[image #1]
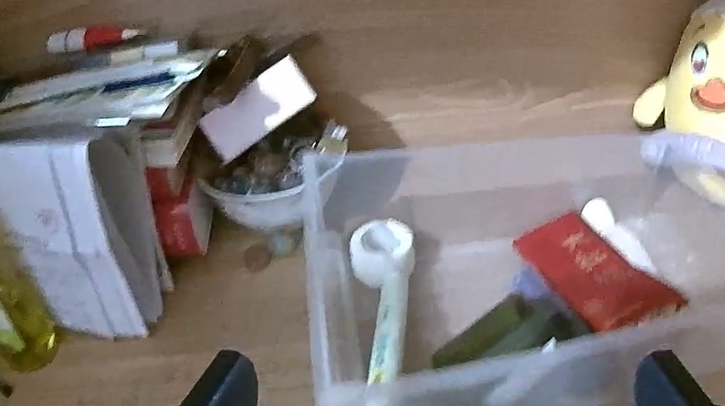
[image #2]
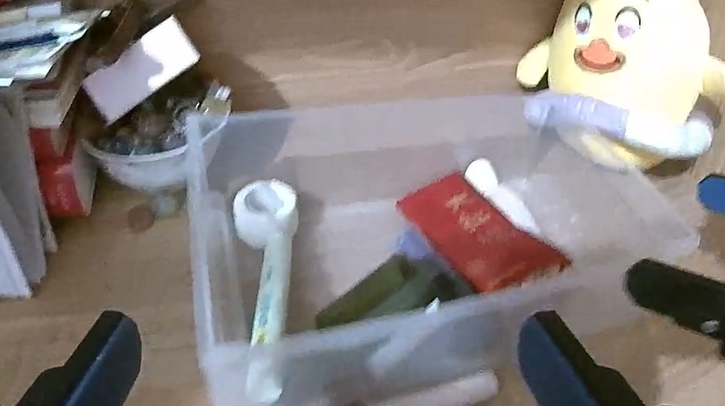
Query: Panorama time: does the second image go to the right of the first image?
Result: yes
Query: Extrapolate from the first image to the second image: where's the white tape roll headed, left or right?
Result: left
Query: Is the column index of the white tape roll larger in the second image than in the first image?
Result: no
